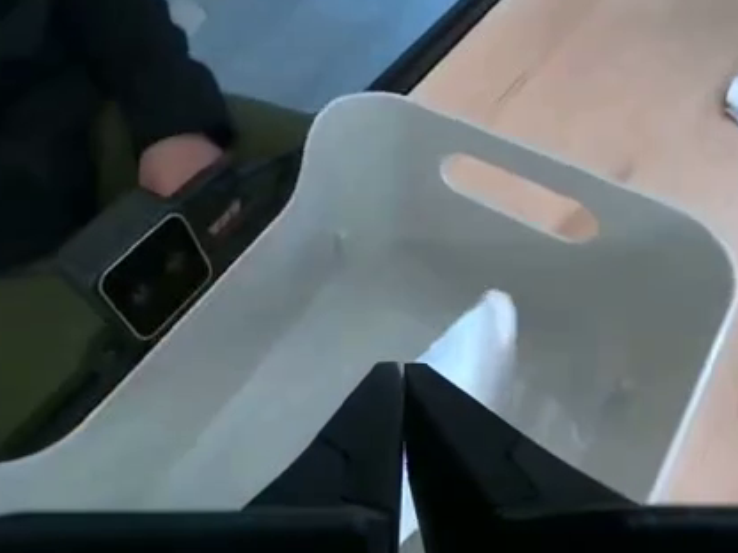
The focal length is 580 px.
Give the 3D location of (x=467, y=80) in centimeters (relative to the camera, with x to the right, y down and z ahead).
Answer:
(5.6, -11.1, 32.9)

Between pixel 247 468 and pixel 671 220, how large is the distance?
0.165 m

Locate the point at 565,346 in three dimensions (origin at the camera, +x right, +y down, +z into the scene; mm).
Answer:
(78, 28, 231)

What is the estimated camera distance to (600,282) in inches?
7.88

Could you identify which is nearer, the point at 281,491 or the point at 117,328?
the point at 281,491

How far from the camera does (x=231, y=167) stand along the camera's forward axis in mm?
259

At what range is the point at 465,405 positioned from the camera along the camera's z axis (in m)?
0.085

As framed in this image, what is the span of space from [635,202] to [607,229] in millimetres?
15

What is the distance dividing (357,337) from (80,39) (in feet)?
0.923

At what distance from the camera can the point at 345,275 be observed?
25.5cm

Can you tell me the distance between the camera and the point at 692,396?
0.137 meters

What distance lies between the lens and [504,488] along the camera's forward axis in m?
0.061

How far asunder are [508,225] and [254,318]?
0.333 ft

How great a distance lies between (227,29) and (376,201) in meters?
1.400

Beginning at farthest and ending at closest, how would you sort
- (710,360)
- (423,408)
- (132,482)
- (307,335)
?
1. (307,335)
2. (132,482)
3. (710,360)
4. (423,408)

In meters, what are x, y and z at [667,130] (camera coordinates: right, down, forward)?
(0.153, -0.075, 0.299)

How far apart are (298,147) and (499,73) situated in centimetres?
12.6

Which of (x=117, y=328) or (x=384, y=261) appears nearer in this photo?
(x=117, y=328)

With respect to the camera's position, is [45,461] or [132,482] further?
[132,482]

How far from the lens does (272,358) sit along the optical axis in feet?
0.770

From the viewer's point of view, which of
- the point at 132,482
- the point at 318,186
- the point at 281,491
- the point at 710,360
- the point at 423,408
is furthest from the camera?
the point at 318,186

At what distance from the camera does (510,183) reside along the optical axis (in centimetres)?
28.4

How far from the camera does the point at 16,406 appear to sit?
0.241m
